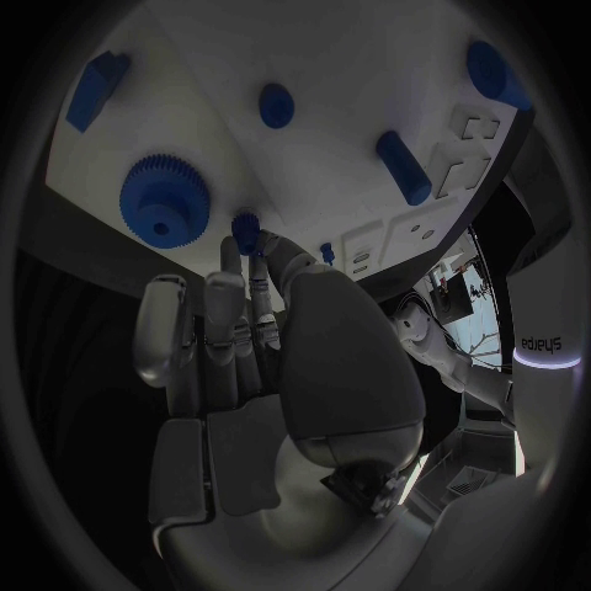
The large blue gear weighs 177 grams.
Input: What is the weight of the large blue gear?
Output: The large blue gear weighs 177 grams.
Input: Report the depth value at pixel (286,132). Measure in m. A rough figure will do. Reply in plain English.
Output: About 0.07m.
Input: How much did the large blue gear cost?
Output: Can't tell from the photo.
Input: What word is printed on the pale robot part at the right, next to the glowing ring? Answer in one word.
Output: Sharpa
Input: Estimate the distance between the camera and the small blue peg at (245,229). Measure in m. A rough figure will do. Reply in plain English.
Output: The small blue peg at (245,229) sits about 0.12m away.
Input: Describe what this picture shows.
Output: A grey robotic hand is holding a small blue part at a pale work surface with a blue gear and other blue pieces on it, and another robot arm is in the background.
